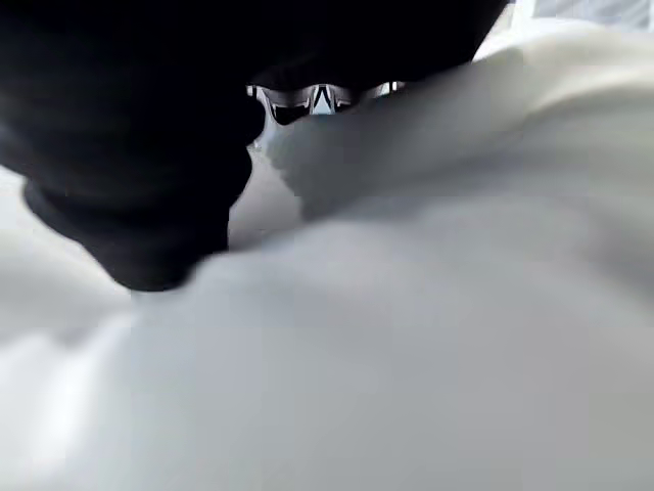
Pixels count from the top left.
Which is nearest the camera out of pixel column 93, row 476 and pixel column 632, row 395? Pixel column 632, row 395 sits closer.
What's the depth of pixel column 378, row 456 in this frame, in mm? That's 109 mm.
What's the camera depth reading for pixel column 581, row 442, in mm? 101 mm from the camera.
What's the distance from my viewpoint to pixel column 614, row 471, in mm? Pixel column 614, row 471 sits about 94 mm away.
